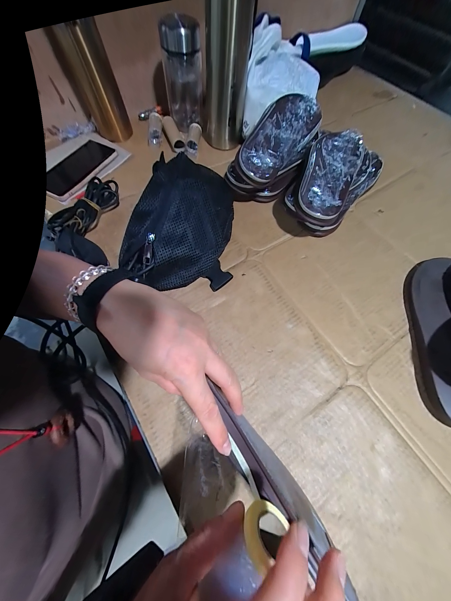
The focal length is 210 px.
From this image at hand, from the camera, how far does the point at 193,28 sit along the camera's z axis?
1.348 feet

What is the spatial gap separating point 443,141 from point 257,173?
0.532 metres

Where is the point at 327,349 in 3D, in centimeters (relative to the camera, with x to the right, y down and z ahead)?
(15.0, 7.1, 30.6)

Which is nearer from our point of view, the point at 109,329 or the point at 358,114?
the point at 109,329

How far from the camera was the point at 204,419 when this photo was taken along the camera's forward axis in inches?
6.50

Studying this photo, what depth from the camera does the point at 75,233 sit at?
13.05 inches

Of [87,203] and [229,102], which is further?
[229,102]

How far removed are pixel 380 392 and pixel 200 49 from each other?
2.260ft

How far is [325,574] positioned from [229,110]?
63.3 centimetres

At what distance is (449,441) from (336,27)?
3.388ft

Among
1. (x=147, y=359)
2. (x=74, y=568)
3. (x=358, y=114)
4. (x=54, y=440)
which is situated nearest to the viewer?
(x=147, y=359)

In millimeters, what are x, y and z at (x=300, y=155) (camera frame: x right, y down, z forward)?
(156, -302, 437)

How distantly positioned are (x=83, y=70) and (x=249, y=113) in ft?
1.046

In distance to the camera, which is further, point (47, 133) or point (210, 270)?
point (47, 133)

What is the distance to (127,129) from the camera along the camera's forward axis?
479 mm

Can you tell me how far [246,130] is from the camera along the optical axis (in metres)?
0.469

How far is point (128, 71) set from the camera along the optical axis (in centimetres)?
51.2

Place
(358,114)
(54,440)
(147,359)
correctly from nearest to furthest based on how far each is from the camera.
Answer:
(147,359) < (54,440) < (358,114)

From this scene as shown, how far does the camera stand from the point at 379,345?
0.314 meters

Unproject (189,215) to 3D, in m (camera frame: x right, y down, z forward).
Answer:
(-0.052, -0.124, 0.303)

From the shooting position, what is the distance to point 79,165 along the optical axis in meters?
0.526

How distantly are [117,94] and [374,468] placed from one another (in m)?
0.767

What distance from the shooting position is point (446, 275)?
0.345m
